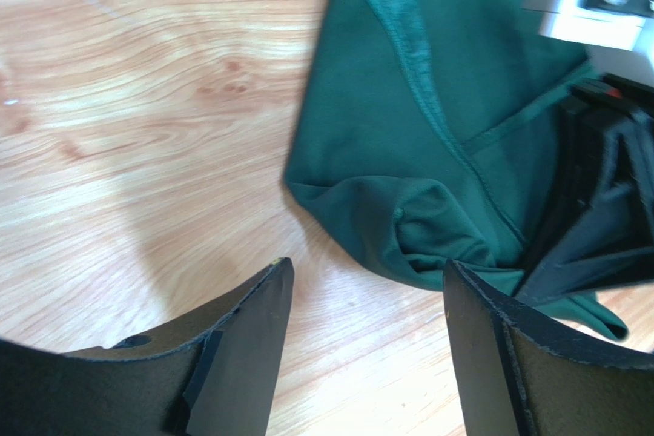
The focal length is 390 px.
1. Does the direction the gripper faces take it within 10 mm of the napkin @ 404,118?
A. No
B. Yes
A. No
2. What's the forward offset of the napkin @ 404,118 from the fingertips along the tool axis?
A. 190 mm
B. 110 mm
B. 110 mm
